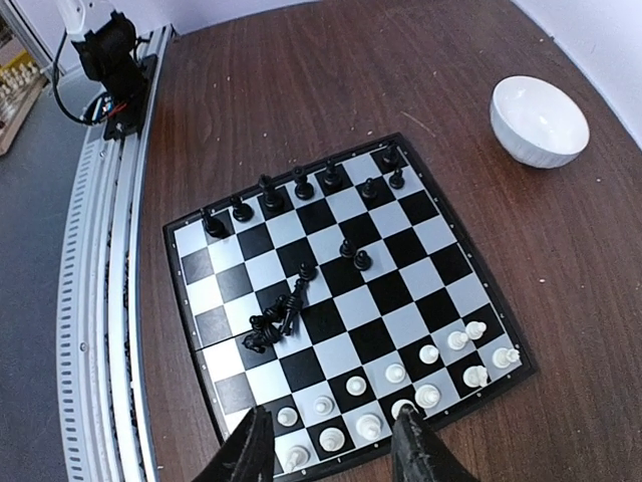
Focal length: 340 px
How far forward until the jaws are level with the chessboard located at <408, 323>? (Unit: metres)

around 0.163 m

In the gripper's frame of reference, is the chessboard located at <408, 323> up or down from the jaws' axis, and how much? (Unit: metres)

down by 0.090 m

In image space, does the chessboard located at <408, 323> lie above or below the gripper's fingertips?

above

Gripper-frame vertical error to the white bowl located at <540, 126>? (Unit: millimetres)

up by 75 mm

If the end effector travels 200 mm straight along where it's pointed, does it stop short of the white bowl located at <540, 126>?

yes

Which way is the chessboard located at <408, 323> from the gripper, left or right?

right

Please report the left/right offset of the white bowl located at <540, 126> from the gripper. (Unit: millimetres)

right by 258 mm

